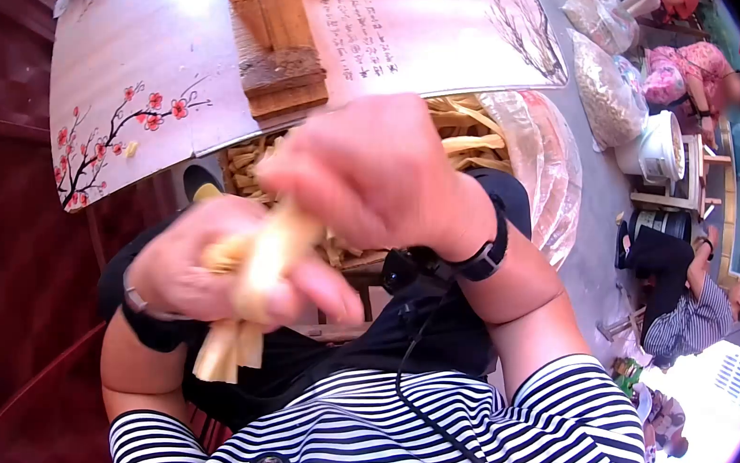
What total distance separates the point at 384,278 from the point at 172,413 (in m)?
0.247

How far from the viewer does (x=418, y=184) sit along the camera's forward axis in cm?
11.8

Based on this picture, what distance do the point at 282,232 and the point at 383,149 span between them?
5.5 centimetres

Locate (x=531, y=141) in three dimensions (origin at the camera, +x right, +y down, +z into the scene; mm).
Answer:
(238, -129, 361)

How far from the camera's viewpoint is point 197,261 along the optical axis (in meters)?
0.113

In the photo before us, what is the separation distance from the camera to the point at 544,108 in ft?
1.310

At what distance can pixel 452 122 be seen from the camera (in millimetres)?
405

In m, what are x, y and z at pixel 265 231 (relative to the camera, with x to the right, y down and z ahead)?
(-0.045, 0.000, 0.119)

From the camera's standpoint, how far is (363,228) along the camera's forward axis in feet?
0.428

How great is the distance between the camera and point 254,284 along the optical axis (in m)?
0.112

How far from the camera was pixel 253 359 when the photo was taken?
13.9 cm

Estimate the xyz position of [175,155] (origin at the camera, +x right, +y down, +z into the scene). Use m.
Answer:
(-0.158, -0.063, 0.193)

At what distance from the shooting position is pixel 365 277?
24.8cm

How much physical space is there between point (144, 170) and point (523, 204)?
1.308ft

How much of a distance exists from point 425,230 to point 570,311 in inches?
8.87

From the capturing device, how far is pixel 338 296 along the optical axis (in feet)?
0.386
